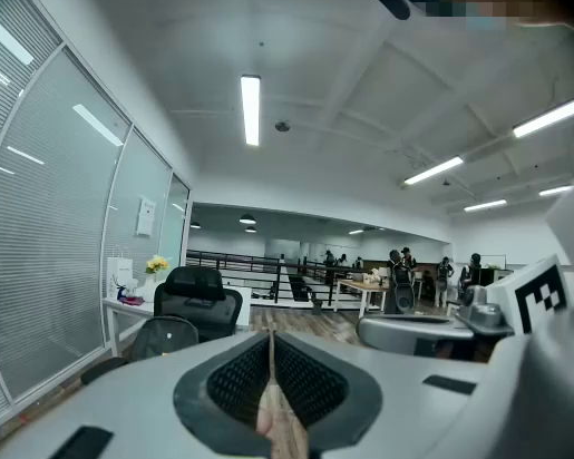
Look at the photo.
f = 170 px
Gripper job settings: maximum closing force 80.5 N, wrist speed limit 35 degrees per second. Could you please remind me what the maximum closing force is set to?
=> 80.5 N
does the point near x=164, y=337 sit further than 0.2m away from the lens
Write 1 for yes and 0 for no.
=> 1
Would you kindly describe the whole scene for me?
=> A gripper with dark, textured fingers is in the foreground of a large white room with a wood-look floor and long ceiling lights. On the left are a glass partition with blinds, a black office chair and a white desk with yellow flowers. Further back there are dark railings, a wooden table and several dark-clothed figures, with a black-and-white square marker on the right.
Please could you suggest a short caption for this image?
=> Gripper's view of a bright workspace
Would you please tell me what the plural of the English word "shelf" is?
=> The plural of "shelf" is "shelves".
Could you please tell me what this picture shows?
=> It is a wide-angle view past dark, textured gripper fingers into a bright, open office or workshop with desks, a black chair and several people or figures in the background.
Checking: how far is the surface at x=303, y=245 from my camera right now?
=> Around 4.64m.
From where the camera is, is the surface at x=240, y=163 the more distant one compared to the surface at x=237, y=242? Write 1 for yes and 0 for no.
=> 0
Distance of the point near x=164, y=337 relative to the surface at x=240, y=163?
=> Around 3.60m.
